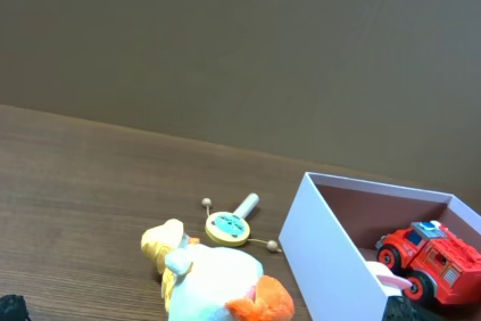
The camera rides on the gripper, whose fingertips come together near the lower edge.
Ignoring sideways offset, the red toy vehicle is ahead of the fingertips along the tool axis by 207 millimetres.
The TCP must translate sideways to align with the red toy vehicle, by 233 millimetres right.
